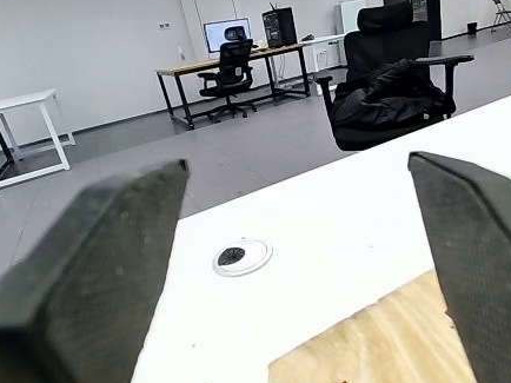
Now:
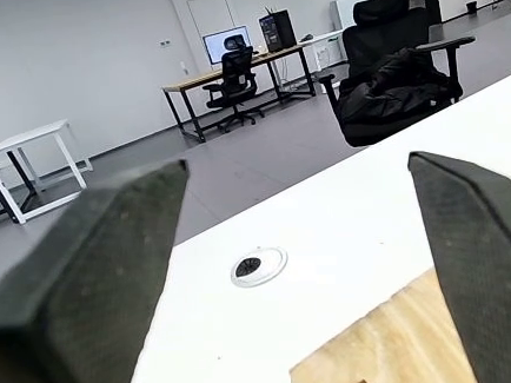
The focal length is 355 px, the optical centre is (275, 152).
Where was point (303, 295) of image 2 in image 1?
[286, 290]
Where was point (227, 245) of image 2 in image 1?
[210, 234]
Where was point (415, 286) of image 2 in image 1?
[403, 292]
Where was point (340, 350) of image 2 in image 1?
[323, 349]
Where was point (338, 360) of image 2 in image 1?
[320, 358]
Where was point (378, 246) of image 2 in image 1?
[366, 249]
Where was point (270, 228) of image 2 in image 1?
[257, 220]
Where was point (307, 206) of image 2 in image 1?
[297, 203]
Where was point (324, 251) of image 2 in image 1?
[311, 249]
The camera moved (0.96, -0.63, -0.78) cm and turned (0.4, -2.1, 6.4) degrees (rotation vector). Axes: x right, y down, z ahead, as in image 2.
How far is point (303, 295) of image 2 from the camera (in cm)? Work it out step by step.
In image 1: (286, 290)
Lens distortion: small
With the camera's turn undone = (286, 290) rotated by (-0.4, 2.1, -6.4) degrees = (315, 290)
Disparity in x = 315 - 303 = 12 px
Pixels from centre = 315 - 275 = 40 px
Depth = (focal length * move right - pixels from centre * move ahead) / disparity = (355 * 0.96 - 40 * (-0.78)) / 12 = (340.8 - (-31.2)) / 12 = 372 / 12 = 31.0 cm
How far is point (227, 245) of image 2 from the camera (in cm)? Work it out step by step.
In image 1: (210, 234)
Lens distortion: small
With the camera's turn undone = (210, 234) rotated by (-0.4, 2.1, -6.4) degrees = (233, 242)
Disparity in x = 233 - 227 = 6 px, too small to triangulate
Depth: about 40.8 cm
